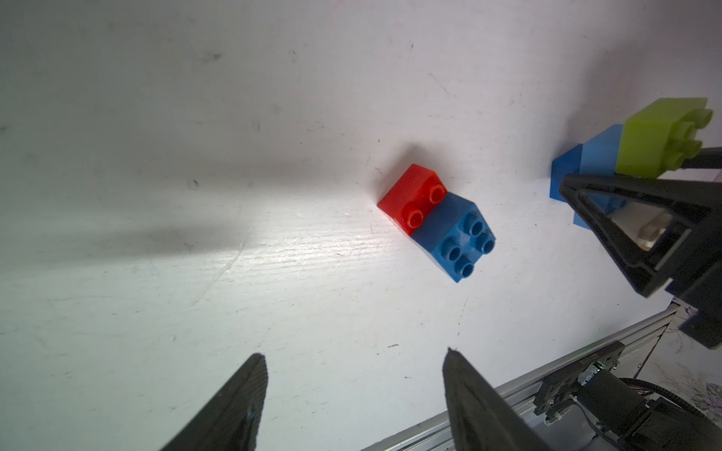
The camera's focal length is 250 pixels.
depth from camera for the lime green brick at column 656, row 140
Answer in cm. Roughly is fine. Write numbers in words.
Fourteen centimetres.
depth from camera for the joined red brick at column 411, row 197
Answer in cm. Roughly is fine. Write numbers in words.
Thirteen centimetres.
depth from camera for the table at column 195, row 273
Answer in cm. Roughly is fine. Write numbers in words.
Twelve centimetres.
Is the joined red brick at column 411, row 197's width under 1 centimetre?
No.
